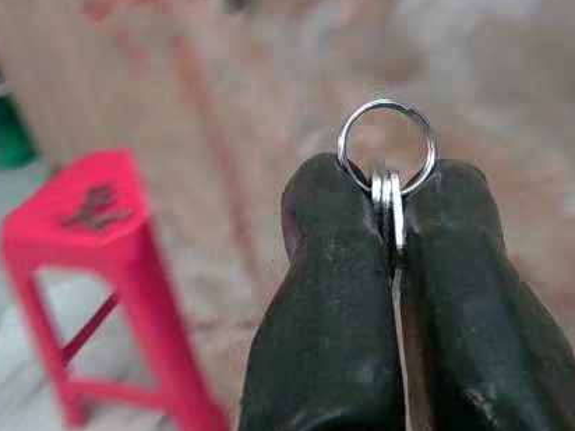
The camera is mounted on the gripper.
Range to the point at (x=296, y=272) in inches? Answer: 2.8 inches
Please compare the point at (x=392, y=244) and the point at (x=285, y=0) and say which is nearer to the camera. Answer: The point at (x=392, y=244)
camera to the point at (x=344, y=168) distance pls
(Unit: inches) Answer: 3.8 inches
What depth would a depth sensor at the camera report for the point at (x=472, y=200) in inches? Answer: 3.3 inches
